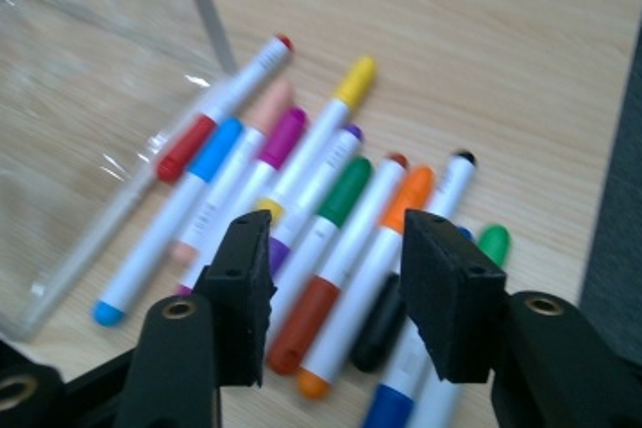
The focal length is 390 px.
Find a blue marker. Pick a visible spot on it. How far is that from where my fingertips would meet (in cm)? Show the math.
Where the fingertips would meet: pixel (334, 235), depth: about 11.2 cm
Blue marker: pixel (118, 298), depth: about 18.9 cm
Forward = object depth - fingertip depth = 18.9 - 11.2 = 7.7 cm
Right of the fingertips: about -9.9 cm
Down from the fingertips: about 3.5 cm
Straight-line distance = sqrt(forward^2 + right^2 + down^2) = sqrt(7.7^2 + (-9.9)^2 + 3.5^2) = 13.0 cm
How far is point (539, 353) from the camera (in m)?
0.057
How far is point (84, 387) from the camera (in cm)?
6.1
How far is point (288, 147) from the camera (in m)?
0.230
